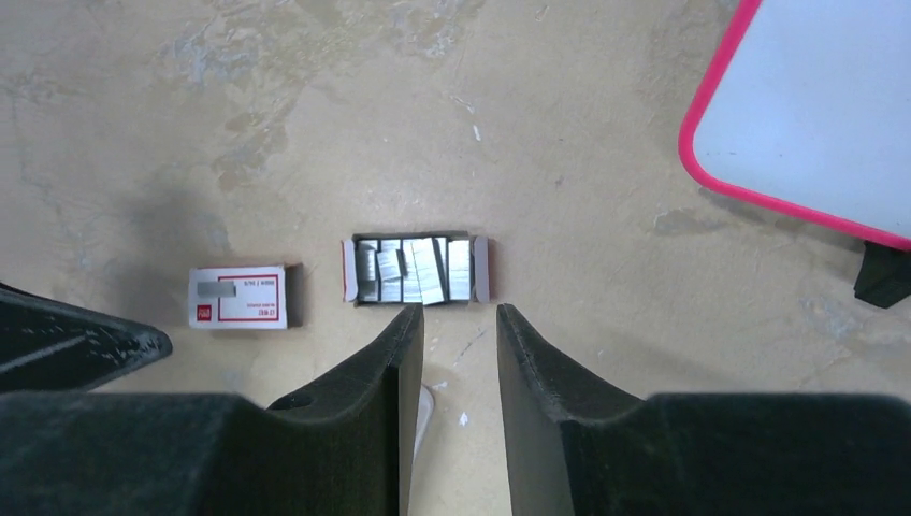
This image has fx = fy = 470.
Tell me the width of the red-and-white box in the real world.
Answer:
1.4 inches
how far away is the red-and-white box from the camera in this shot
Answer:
10.8 inches
